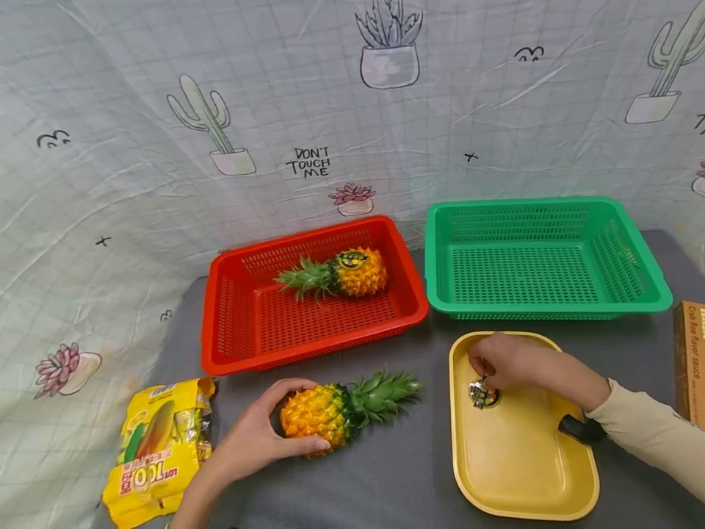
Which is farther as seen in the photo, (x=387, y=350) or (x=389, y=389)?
(x=387, y=350)

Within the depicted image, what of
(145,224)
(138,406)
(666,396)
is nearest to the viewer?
(666,396)

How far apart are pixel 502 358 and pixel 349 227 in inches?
14.72

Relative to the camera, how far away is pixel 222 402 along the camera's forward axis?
0.602 m

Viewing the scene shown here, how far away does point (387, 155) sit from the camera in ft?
1.855

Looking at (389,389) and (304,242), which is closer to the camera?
(389,389)

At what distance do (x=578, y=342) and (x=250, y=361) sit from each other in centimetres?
51.4

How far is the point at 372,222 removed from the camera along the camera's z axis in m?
0.655

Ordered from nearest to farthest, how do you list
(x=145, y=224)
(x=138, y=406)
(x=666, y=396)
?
(x=666, y=396)
(x=138, y=406)
(x=145, y=224)

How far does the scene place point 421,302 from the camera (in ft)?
1.723

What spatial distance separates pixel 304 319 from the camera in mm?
667

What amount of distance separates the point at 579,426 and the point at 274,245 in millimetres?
580

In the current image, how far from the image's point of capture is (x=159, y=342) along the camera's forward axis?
699 mm

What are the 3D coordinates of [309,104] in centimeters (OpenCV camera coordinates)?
(-5.8, -24.9, 49.6)

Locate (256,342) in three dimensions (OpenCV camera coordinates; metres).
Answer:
(-0.172, 0.157, 0.645)

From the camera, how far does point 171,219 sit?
649 millimetres

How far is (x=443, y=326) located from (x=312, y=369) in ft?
0.797

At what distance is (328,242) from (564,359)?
1.495 ft

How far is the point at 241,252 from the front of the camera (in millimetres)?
707

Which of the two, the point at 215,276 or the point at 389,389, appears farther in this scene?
the point at 215,276

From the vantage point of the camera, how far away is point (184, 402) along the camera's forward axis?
545 mm

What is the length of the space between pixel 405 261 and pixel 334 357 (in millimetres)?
231

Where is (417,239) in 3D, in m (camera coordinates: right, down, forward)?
(0.138, -0.059, 0.721)
